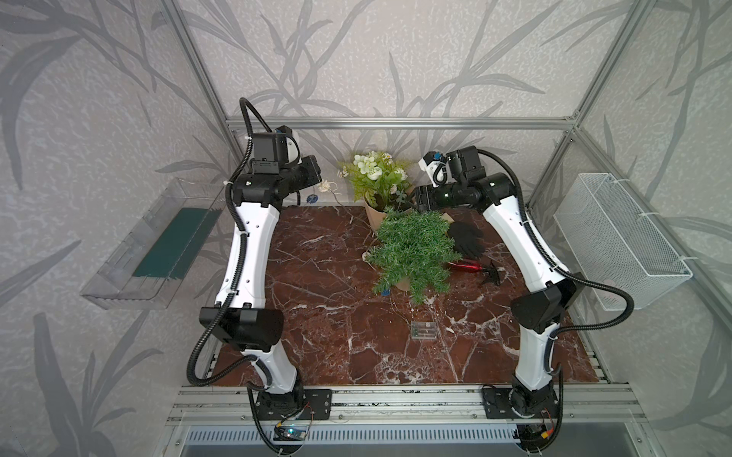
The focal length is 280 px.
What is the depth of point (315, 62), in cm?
83.8
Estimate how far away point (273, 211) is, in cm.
51.2
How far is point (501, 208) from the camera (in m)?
0.541
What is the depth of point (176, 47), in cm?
76.1
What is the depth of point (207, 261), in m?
0.903
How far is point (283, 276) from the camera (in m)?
1.015
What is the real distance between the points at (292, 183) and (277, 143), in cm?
9.1
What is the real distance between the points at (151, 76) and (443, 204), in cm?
78.1
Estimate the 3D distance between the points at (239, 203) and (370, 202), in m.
0.565
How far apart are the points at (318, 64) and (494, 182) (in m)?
0.644
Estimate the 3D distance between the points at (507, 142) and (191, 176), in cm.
106.9
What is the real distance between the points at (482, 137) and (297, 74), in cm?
66.6
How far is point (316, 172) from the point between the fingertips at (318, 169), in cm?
11.0
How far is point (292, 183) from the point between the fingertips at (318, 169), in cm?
16.4
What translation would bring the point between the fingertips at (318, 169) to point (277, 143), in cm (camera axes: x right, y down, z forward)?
-3.2, -0.6, -20.8
